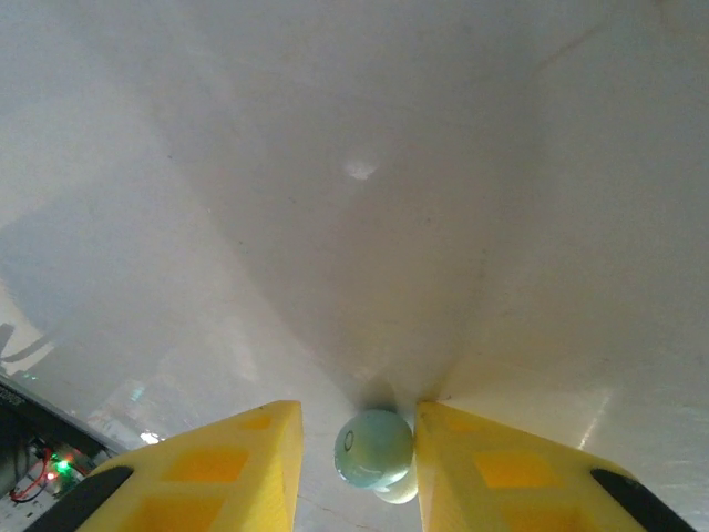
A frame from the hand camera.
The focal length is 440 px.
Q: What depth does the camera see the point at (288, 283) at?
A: Approx. 86mm.
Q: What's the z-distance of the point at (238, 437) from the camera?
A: Approx. 73mm.
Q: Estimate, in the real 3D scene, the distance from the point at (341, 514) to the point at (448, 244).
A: Approx. 128mm.
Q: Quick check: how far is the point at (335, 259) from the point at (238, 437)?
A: Approx. 34mm.
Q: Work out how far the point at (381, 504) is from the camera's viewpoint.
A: Approx. 130mm.
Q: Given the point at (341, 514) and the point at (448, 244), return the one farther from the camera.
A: The point at (341, 514).
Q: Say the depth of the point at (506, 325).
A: Approx. 67mm.
